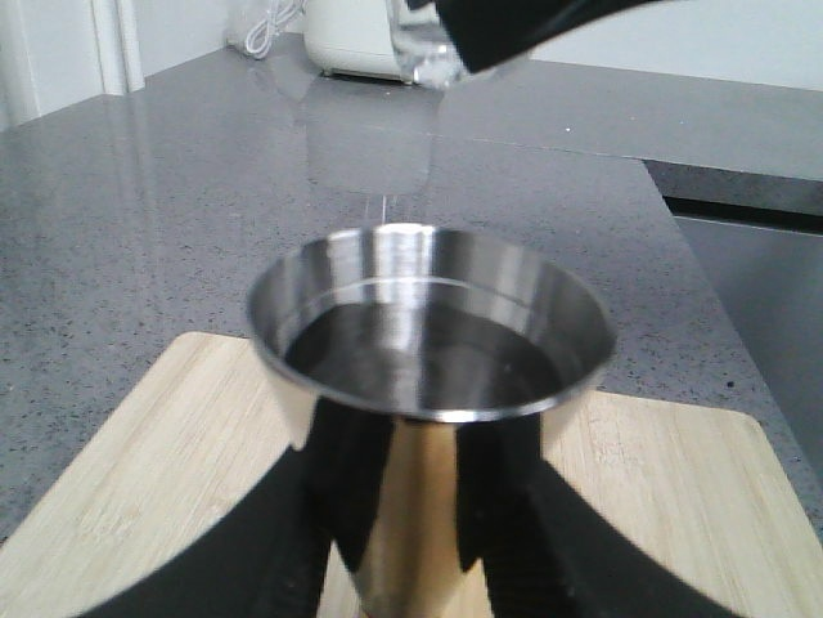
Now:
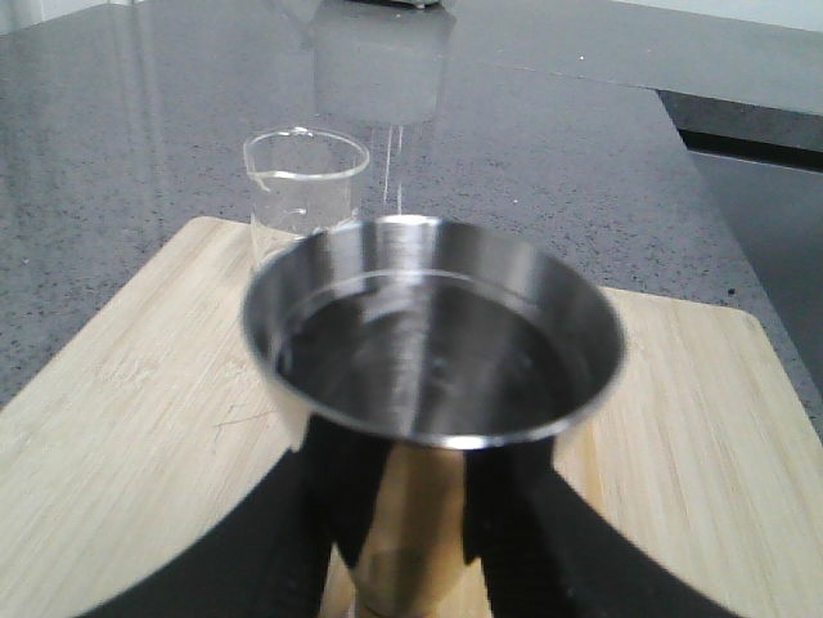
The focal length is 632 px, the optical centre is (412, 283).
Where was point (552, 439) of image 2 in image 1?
on the gripper
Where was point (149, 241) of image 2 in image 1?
[137, 358]
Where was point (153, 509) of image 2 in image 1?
out of view
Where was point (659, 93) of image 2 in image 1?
[645, 163]
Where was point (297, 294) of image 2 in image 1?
moved
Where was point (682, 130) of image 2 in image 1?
[669, 198]
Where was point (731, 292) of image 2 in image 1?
[730, 385]
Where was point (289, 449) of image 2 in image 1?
on the gripper
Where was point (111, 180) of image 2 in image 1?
[100, 290]
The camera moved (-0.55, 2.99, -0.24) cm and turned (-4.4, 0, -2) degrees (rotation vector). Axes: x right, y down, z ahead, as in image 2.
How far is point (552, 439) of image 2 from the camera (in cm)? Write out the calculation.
Same point in image 1: it moves with the camera, so can't triangulate
Depth ≈ 7.3 cm
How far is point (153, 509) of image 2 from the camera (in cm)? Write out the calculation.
Same point in image 1: out of view, so can't triangulate
Depth ≈ 18.4 cm
